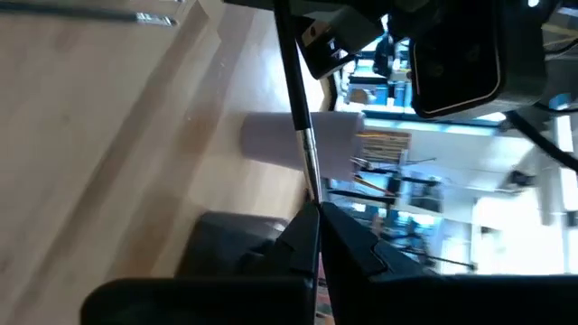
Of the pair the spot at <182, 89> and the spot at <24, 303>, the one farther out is the spot at <182, 89>.
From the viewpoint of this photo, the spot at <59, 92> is 15.4 cm away.
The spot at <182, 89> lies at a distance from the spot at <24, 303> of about 16.7 cm.
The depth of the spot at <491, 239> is 388.6 cm.
